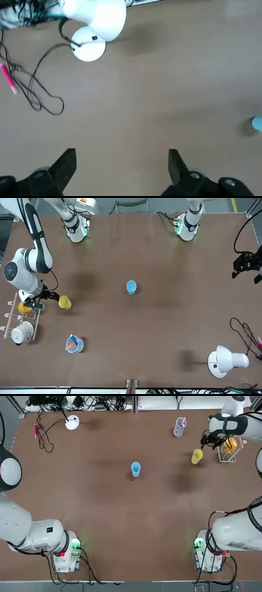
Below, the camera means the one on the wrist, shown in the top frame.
Of the pink pen at pixel 8,79 and the spot at pixel 180,189, the lower depth value goes to the spot at pixel 180,189.
From the lens, the spot at pixel 100,151 is about 67.4 centimetres away.
The range from the camera to the spot at pixel 36,116 is 66.9 centimetres.
The distance between the lens and the spot at pixel 182,23 is 63.2 centimetres.
